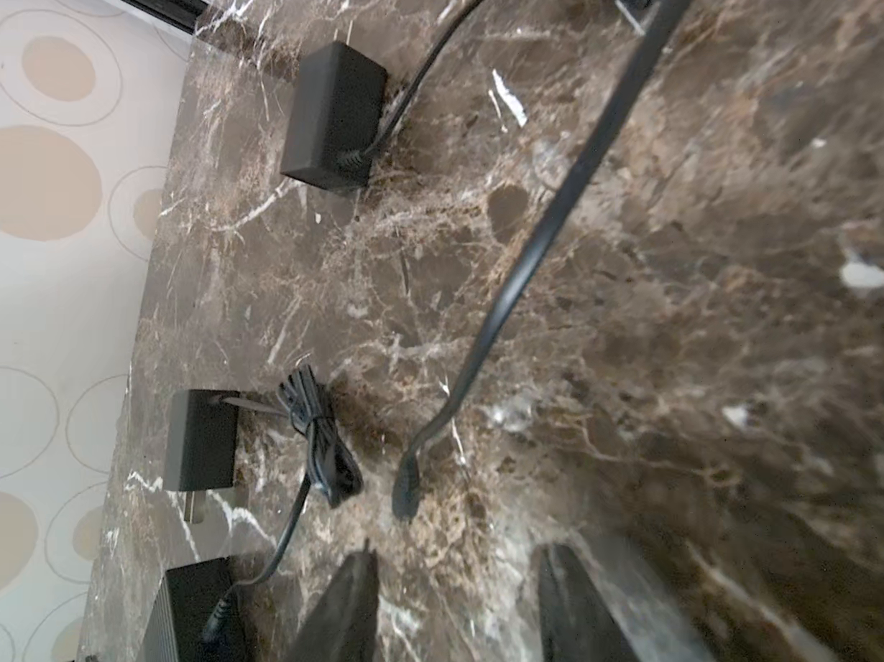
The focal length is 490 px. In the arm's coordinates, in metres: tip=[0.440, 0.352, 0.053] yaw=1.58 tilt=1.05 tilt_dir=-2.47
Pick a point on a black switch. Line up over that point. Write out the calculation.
Black switch: at (196, 654)
Going straight down, the gripper lands at: (557, 548)
Gap right in the image ~ -0.177 m
Gap up in the image ~ -0.057 m
Image right, in the arm's axes = (cos(yaw), sin(yaw)) = (cos(1.58), sin(1.58)) = (-0.009, 1.000)
Image up, in the arm's axes = (-sin(yaw), cos(yaw)) = (-1.000, -0.009)
Move = gap right * image right + gap up * image up = -0.177 * (-0.009, 1.000) + (-0.057) * (-1.000, -0.009) = (0.059, -0.176) m
New position = tip + move = (0.440, 0.352) + (0.059, -0.176) = (0.499, 0.176) m
Length of the move = sqrt(0.059**2 + (-0.176)**2) = 0.186 m
Lined up to begin with (within 0.02 m)? 0.186 >= 0.02, so no
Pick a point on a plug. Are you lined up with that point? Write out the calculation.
Plug: at (404, 490)
Going straight down, the gripper lands at: (557, 548)
Gap right in the image ~ -0.054 m
Gap up in the image ~ 0.009 m
Image right, in the arm's axes = (cos(yaw), sin(yaw)) = (cos(1.58), sin(1.58)) = (-0.009, 1.000)
Image up, in the arm's axes = (-sin(yaw), cos(yaw)) = (-1.000, -0.009)
Move = gap right * image right + gap up * image up = -0.054 * (-0.009, 1.000) + 0.009 * (-1.000, -0.009) = (-0.009, -0.054) m
New position = tip + move = (0.440, 0.352) + (-0.009, -0.054) = (0.431, 0.298) m
Length of the move = sqrt((-0.009)**2 + (-0.054)**2) = 0.055 m
Lined up (within 0.02 m)? 0.055 >= 0.02, so no
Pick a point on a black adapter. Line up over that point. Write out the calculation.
Black adapter: at (333, 117)
Going straight down, the gripper lands at: (557, 548)
Gap right in the image ~ -0.076 m
Gap up in the image ~ 0.139 m
Image right, in the arm's axes = (cos(yaw), sin(yaw)) = (cos(1.58), sin(1.58)) = (-0.009, 1.000)
Image up, in the arm's axes = (-sin(yaw), cos(yaw)) = (-1.000, -0.009)
Move = gap right * image right + gap up * image up = -0.076 * (-0.009, 1.000) + 0.139 * (-1.000, -0.009) = (-0.138, -0.077) m
New position = tip + move = (0.440, 0.352) + (-0.138, -0.077) = (0.302, 0.275) m
Length of the move = sqrt((-0.138)**2 + (-0.077)**2) = 0.158 m
Lined up to begin with (within 0.02 m)? 0.158 >= 0.02, so no
